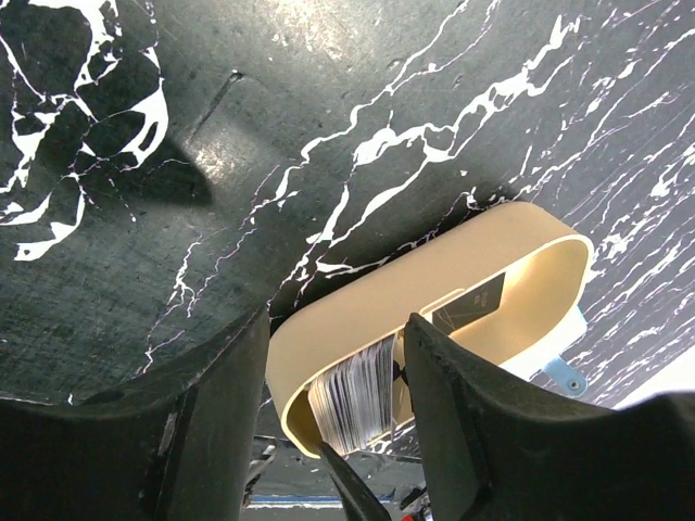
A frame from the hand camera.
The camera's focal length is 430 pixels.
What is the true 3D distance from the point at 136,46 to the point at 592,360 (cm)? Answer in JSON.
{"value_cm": 54.7}
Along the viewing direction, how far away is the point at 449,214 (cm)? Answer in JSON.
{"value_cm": 22.8}
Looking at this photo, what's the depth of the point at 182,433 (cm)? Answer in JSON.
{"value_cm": 7.1}
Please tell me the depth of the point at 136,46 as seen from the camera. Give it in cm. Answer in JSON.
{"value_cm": 12.3}
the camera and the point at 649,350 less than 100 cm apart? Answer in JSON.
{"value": true}
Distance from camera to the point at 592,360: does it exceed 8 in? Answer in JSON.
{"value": true}
